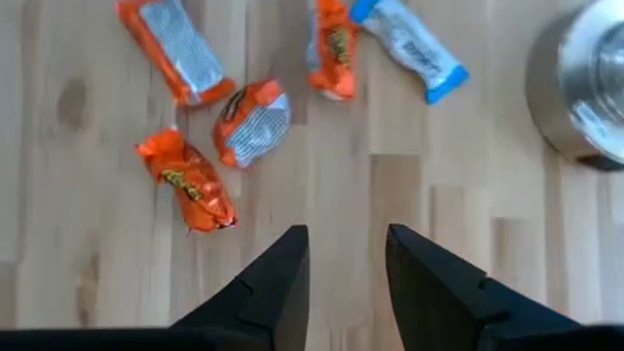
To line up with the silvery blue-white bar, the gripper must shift right.
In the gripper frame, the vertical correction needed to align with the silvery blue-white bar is 3.5 cm up.
